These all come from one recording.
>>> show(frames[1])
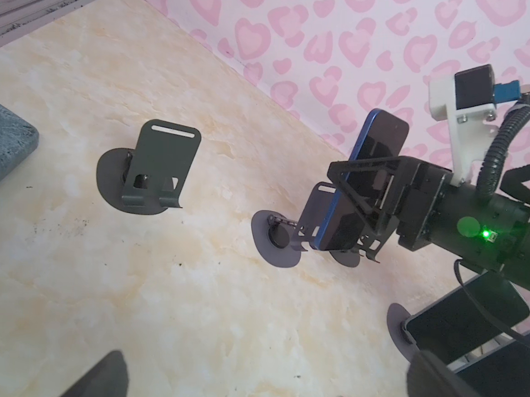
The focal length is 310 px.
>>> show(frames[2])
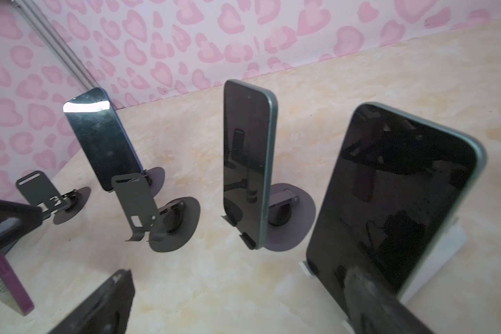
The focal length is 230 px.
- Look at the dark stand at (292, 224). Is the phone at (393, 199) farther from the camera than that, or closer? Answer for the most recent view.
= closer
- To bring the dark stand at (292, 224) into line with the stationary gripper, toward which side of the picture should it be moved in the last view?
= left
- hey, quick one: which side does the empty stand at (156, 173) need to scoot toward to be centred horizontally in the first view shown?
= right
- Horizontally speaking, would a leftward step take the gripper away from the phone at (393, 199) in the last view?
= Yes
